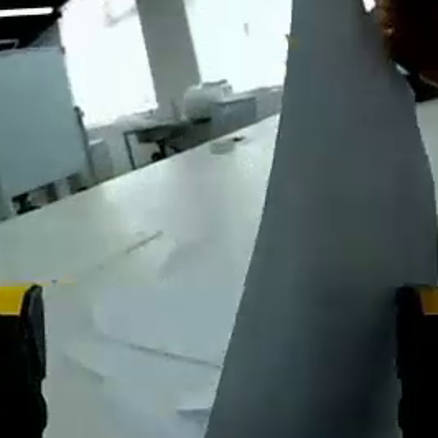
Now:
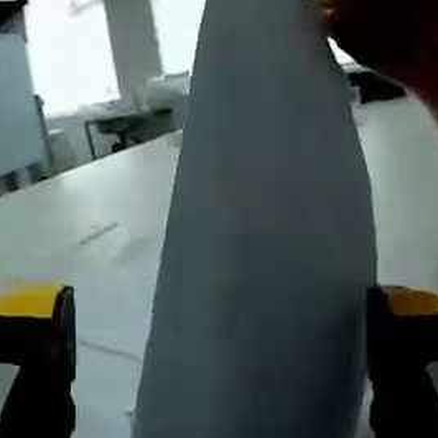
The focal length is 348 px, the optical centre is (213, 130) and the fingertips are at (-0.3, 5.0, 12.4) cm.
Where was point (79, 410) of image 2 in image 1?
[128, 410]
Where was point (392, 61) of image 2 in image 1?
[435, 67]
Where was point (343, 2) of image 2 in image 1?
[396, 19]
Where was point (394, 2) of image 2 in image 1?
[434, 12]
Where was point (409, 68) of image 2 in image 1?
out of view
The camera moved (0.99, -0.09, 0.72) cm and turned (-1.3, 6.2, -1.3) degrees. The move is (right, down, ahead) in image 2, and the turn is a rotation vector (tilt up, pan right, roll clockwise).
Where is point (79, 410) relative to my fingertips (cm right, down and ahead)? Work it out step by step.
Match in image 1: (128, 410)
Lens distortion: too large to triangulate
Depth ≈ 19.3 cm
Right of the camera ≈ -10.7 cm
Down from the camera ≈ 22.4 cm
Offset = (right, down, depth) - fingertips = (-10.7, 22.4, 19.3) - (-0.3, 5.0, 12.4) = (-10.4, 17.4, 6.9) cm
Between the fingers? no
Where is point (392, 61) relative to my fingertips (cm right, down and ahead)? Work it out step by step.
Match in image 1: (435, 67)
Lens distortion: too large to triangulate
Depth ≈ 22.9 cm
Right of the camera ≈ 13.2 cm
Down from the camera ≈ -5.0 cm
Offset = (right, down, depth) - fingertips = (13.2, -5.0, 22.9) - (-0.3, 5.0, 12.4) = (13.5, -10.0, 10.5) cm
Between the fingers? no
